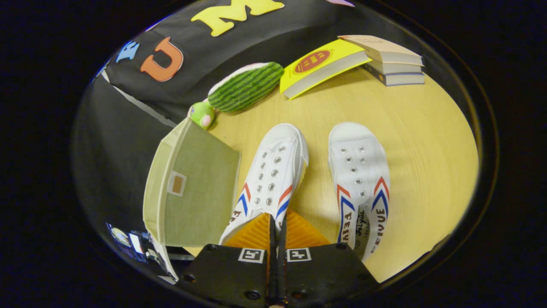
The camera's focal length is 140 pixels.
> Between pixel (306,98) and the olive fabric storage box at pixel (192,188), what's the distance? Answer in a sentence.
The estimated distance from the olive fabric storage box at pixel (192,188) to pixel (306,98) is 14.2 inches.
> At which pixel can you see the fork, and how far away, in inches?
I can't spot any fork.
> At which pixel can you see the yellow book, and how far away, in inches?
(320,64), 9.8 inches
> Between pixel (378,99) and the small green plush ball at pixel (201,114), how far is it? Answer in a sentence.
A straight line from the small green plush ball at pixel (201,114) to pixel (378,99) would be 23.6 inches long.
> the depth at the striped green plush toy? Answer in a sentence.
The estimated depth of the striped green plush toy from the camera is 13.7 inches.
